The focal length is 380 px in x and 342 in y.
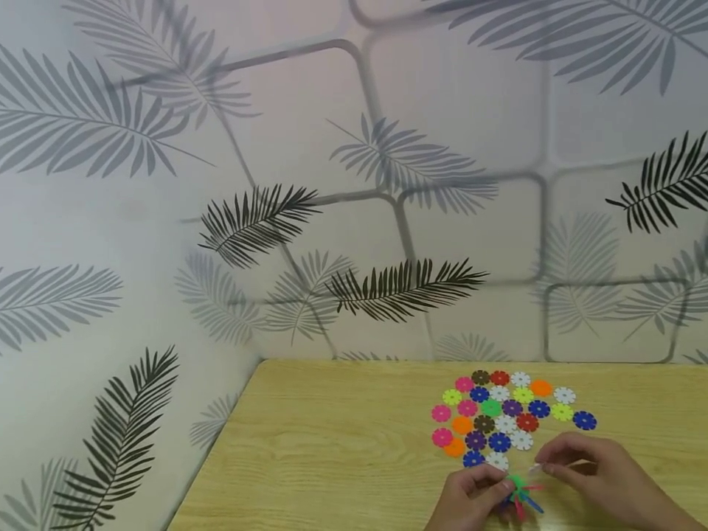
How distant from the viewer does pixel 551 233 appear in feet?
1.642

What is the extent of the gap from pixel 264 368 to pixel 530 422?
527mm

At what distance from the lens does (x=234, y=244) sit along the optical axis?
63.4 centimetres

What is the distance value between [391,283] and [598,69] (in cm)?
41.0

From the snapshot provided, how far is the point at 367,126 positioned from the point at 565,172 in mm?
251

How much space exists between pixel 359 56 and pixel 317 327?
0.508m

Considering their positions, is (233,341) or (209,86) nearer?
(209,86)

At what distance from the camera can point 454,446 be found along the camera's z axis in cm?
57.0

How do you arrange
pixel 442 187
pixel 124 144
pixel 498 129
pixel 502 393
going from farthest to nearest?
pixel 502 393
pixel 124 144
pixel 442 187
pixel 498 129

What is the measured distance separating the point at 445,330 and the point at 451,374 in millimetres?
95

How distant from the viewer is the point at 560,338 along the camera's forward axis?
0.612m

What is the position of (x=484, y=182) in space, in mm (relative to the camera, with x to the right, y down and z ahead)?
(167, -117, 472)

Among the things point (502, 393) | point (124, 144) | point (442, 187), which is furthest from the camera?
point (502, 393)

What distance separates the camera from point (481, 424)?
58.9cm

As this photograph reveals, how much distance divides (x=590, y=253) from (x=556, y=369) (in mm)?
256

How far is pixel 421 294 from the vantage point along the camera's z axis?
628mm

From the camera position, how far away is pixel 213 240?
0.637m

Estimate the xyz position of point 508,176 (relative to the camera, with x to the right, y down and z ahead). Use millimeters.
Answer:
(195, -124, 464)

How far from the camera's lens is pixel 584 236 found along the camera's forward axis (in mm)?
487

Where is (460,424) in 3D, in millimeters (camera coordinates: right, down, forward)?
(171, 283, 598)

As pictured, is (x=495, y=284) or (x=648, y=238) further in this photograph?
(x=495, y=284)

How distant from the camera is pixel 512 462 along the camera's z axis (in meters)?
0.530

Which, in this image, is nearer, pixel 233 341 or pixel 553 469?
pixel 553 469
